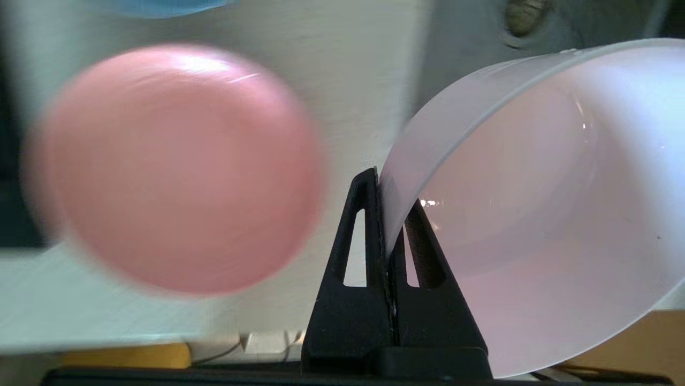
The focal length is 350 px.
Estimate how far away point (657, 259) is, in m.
0.152
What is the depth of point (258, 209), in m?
0.310
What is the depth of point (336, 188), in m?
0.336
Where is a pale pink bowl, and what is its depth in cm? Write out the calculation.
Position in the image: (174, 151)
Edges: (120, 271), (243, 58)
Size in pixels = sqrt((243 - 120)**2 + (271 - 58)**2) = 246 px
Real size ~ 20.3 cm
Distance = focal length * real size / size in pixels = 350 * 20.3 / 246 = 28.9 cm
